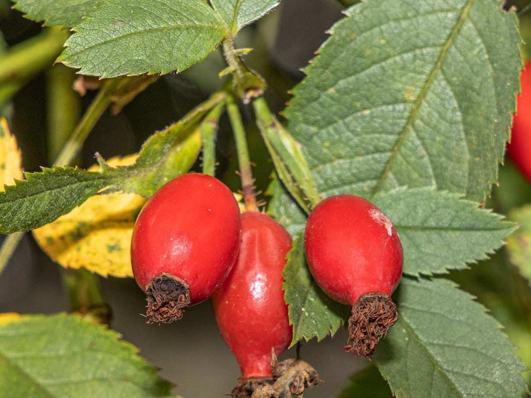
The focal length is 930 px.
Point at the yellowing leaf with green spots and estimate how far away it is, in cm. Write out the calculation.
Position in the image: (95, 232)
Endpoints: (60, 264), (136, 156)
Apparent size = sqrt((136 - 60)^2 + (264 - 156)^2) = 132 px
True size: about 1.7 cm
Distance = focal length * true size / apparent size = 930 * 1.7 / 132 = 12.0 cm
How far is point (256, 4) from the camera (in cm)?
10.5
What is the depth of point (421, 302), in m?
0.111
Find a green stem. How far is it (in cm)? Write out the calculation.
Position in the image: (242, 155)
Endpoints: (231, 96), (253, 211)
Apparent size = sqrt((253 - 231)^2 + (211 - 96)^2) = 117 px
True size: about 1.4 cm
Distance = focal length * true size / apparent size = 930 * 1.4 / 117 = 11.1 cm
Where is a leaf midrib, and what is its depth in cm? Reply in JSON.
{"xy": [456, 389], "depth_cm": 10.6}
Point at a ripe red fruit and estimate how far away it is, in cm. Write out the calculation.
Position in the image: (255, 297)
Endpoints: (250, 376), (262, 213)
Apparent size = sqrt((262 - 250)^2 + (376 - 213)^2) = 163 px
True size: about 1.8 cm
Distance = focal length * true size / apparent size = 930 * 1.8 / 163 = 10.3 cm
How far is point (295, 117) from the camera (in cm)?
11.7
